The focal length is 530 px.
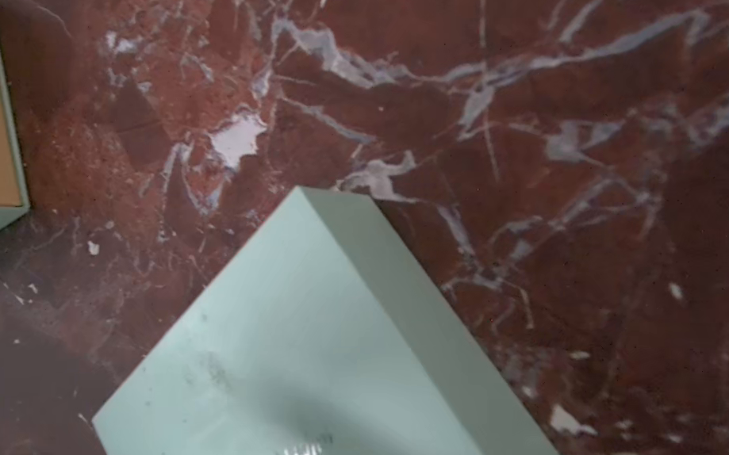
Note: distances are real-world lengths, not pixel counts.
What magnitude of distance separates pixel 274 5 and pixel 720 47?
11.6cm

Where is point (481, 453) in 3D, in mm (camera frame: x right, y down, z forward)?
(22, 39, 99)

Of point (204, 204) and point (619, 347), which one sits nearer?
point (619, 347)

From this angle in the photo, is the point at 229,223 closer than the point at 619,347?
No

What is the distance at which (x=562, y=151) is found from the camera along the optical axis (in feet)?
0.416

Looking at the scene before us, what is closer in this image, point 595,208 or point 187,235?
point 595,208

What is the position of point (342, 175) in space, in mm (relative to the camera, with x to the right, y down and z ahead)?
(-7, -14, 153)

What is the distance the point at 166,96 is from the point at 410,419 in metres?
0.135

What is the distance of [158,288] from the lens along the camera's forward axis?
0.186m

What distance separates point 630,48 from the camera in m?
0.121

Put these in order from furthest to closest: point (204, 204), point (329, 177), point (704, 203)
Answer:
point (204, 204) → point (329, 177) → point (704, 203)

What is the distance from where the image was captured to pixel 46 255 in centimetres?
21.4

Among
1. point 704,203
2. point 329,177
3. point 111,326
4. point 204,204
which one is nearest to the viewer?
point 704,203

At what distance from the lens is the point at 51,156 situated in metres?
0.212

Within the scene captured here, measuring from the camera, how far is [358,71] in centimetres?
15.0

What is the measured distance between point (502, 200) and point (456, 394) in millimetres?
47

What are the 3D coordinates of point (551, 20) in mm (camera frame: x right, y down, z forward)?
(43, -45, 128)

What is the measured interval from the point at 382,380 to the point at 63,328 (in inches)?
6.38

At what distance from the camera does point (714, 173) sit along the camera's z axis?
0.114m

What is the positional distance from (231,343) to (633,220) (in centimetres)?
9.5

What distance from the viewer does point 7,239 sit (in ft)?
0.743

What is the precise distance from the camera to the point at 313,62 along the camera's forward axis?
0.515ft

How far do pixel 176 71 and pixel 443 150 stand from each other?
0.325 ft
